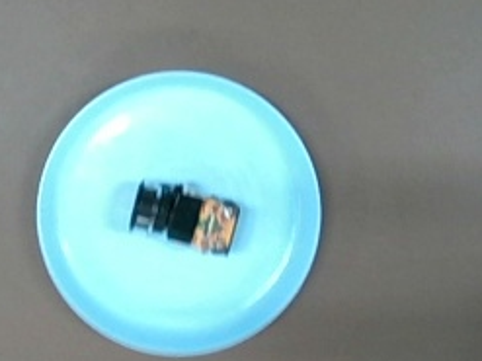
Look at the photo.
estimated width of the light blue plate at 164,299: 0.186 m
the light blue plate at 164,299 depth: 0.520 m
